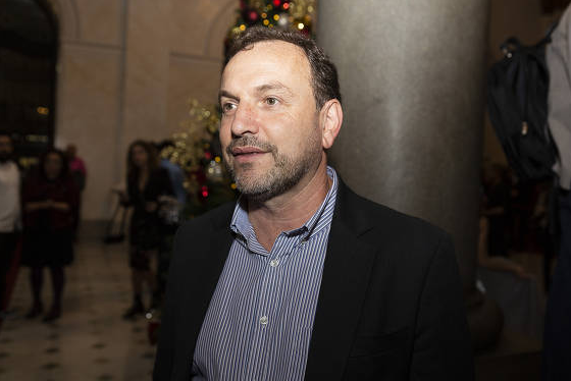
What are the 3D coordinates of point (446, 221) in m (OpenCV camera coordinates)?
(0.74, 0.14, 2.55)

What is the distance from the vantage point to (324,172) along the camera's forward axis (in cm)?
167

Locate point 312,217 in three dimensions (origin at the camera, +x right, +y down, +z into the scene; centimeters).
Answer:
(8, 8, 154)

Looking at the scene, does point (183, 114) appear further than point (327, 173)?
Yes

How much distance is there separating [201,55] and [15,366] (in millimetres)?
8801

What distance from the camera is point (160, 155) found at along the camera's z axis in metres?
6.09

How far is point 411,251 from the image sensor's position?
1.42m

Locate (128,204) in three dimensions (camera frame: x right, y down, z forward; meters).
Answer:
(-1.77, 0.16, 6.23)

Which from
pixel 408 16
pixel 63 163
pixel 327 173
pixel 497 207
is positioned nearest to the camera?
pixel 327 173

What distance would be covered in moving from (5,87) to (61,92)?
8.17 feet

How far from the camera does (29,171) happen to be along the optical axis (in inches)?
237

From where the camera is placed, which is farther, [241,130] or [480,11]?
[480,11]

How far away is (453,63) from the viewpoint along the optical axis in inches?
97.9

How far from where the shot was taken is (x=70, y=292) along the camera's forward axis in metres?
7.04

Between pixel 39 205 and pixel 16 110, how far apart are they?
8295mm

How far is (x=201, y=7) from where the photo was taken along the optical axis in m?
12.1

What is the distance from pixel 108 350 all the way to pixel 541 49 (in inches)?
171

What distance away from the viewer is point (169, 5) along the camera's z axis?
1174 cm

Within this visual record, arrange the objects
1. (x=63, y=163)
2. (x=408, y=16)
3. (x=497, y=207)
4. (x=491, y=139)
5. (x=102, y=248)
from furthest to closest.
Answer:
(x=491, y=139) > (x=102, y=248) > (x=497, y=207) > (x=63, y=163) > (x=408, y=16)

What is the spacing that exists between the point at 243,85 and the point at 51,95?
13.1m

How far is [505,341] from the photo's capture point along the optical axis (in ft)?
10.0

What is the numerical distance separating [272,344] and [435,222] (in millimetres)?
1341
